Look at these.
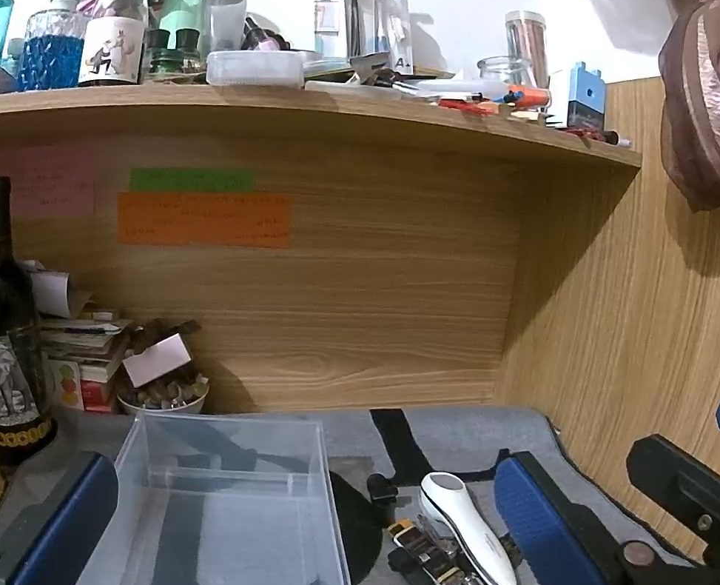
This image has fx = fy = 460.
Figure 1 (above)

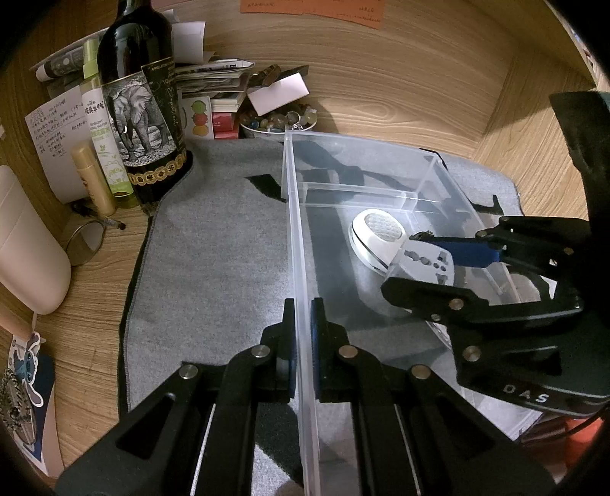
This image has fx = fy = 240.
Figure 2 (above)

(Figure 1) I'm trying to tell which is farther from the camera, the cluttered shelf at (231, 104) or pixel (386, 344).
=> pixel (386, 344)
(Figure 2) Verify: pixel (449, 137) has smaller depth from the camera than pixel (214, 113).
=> No
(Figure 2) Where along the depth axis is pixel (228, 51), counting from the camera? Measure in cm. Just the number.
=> 23.6
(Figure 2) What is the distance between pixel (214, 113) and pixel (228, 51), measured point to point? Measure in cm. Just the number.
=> 13.0
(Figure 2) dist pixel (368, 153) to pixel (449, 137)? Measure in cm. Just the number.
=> 34.6
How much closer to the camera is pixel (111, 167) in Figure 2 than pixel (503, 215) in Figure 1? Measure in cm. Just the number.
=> 41.9
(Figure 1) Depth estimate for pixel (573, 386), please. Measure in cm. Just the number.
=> 48.8
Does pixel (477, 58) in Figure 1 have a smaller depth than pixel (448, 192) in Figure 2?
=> No
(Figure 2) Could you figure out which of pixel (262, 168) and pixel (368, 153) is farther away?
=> pixel (262, 168)
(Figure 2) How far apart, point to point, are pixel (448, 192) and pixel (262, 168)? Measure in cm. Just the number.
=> 20.4
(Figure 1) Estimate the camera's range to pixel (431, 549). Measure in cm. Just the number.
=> 31.8
